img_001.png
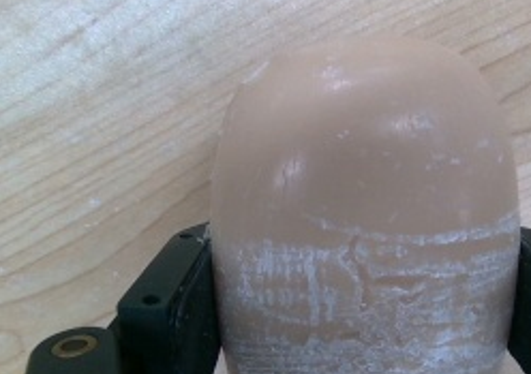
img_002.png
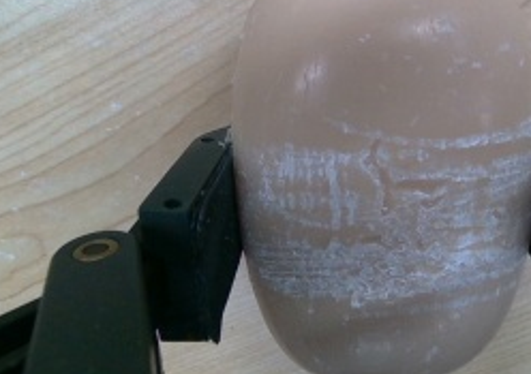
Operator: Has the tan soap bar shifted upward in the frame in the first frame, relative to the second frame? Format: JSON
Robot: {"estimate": "no"}
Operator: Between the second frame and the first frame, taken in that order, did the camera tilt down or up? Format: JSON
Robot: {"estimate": "up"}
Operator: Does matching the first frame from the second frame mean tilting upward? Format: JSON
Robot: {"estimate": "yes"}
